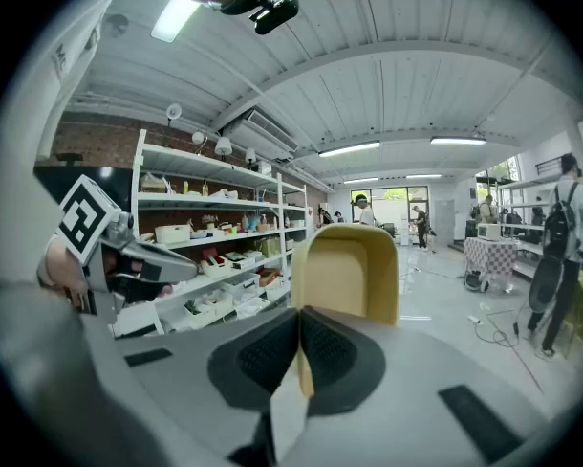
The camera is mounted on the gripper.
- which farther the surface at (x=377, y=111) or the surface at (x=184, y=190): The surface at (x=377, y=111).
- farther-by the surface at (x=301, y=136) vs the surface at (x=198, y=163): 1.37 meters.
- lens-to-surface at (x=276, y=182) distance: 2.40 meters.
- the surface at (x=282, y=256)/the surface at (x=379, y=158) farther from lens: The surface at (x=379, y=158).
